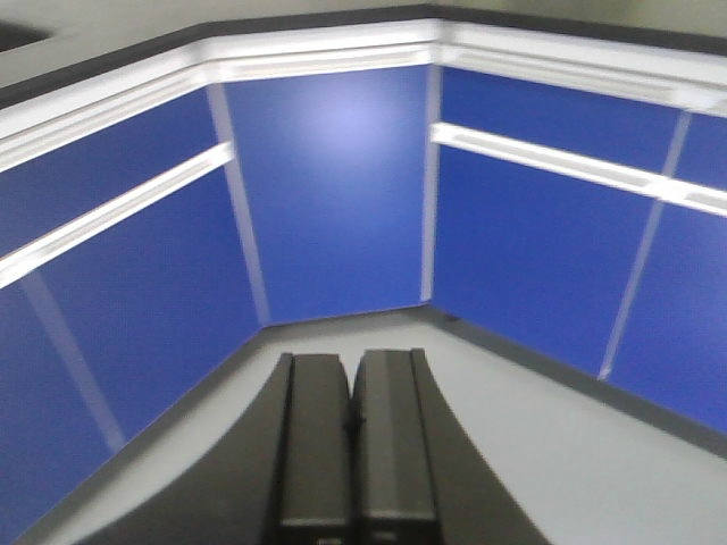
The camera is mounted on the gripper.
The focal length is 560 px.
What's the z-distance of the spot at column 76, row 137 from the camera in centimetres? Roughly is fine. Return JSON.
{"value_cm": 77}

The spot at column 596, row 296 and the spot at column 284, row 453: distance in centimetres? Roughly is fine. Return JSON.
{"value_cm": 104}

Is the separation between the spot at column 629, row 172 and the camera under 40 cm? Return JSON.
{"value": false}

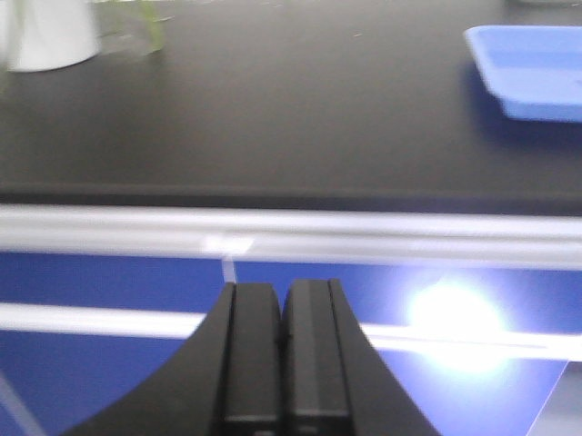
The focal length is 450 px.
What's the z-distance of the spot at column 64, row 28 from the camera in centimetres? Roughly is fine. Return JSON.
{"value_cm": 63}

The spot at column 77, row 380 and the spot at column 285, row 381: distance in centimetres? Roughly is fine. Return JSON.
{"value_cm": 67}

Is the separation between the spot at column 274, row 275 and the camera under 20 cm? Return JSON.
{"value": false}

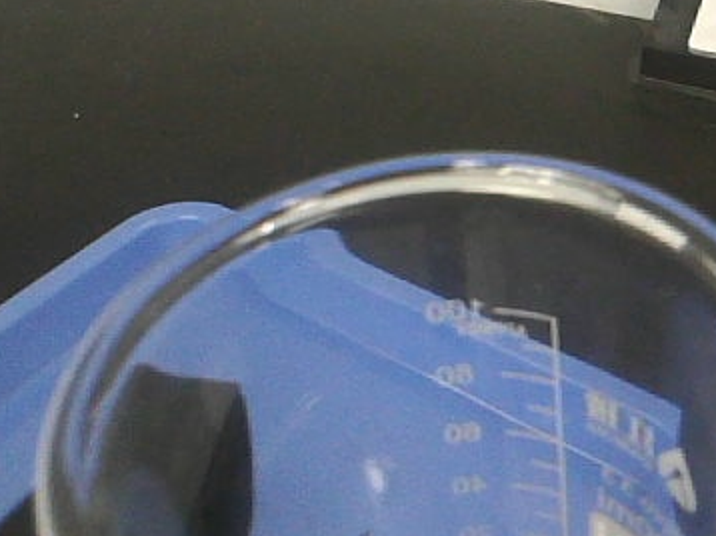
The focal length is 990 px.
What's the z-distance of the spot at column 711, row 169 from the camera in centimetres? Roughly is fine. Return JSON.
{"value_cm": 58}

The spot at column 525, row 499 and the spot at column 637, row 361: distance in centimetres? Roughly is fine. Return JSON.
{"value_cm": 3}

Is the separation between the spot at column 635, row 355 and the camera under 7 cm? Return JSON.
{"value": false}

